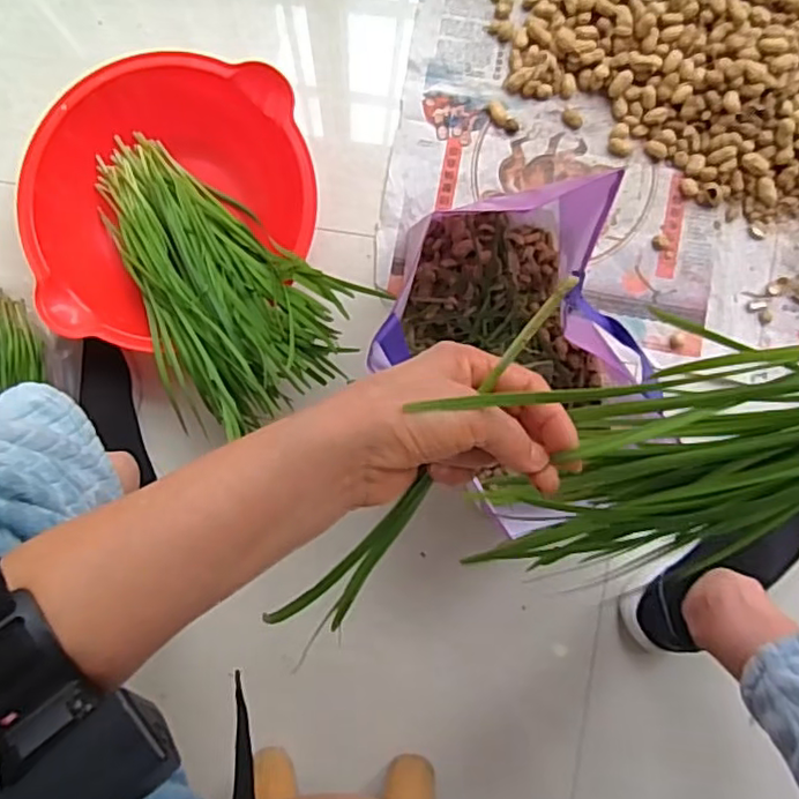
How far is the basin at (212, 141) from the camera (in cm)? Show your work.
Edge pixels: (15, 201), (318, 201)
Real size: about 31.7 cm
Size in pixels = 318 - 15 = 303 px
Focal length: about 690 px
Depth = focal length * real size / size in pixels = 690 * 31.7 / 303 = 72.2 cm
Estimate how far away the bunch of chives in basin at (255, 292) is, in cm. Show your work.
Edge pixels: (97, 175), (353, 351)
Real size: about 31.2 cm
Size in pixels = sqrt((353 - 97)^2 + (351 - 175)^2) = 311 px
Depth = focal length * real size / size in pixels = 690 * 31.2 / 311 = 69.2 cm
